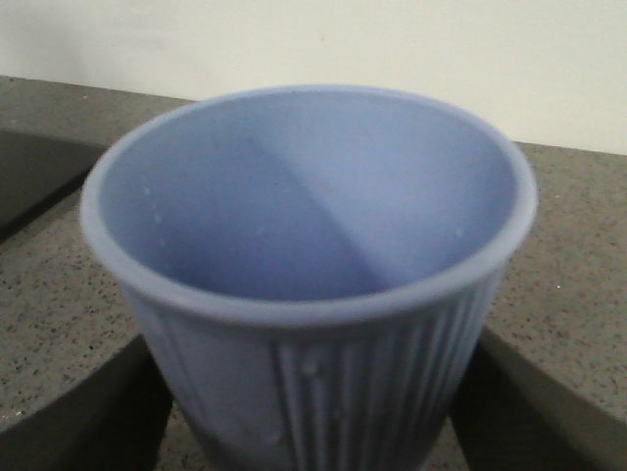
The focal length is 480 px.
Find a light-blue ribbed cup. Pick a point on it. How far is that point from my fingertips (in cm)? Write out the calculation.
Where the fingertips would meet: pixel (319, 355), depth ≈ 11.7 cm
Light-blue ribbed cup: pixel (308, 242), depth ≈ 13.1 cm
Ahead = object depth - fingertip depth = 13.1 - 11.7 = 1.4 cm
Right of the fingertips ≈ -0.3 cm
Down from the fingertips ≈ -2.7 cm
Distance = √(ahead² + right² + down²) = √(1.4² + (-0.3)² + (-2.7)²) = 3.1 cm
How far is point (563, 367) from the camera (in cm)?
19.3
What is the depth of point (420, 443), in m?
0.091
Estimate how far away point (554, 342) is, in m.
0.203
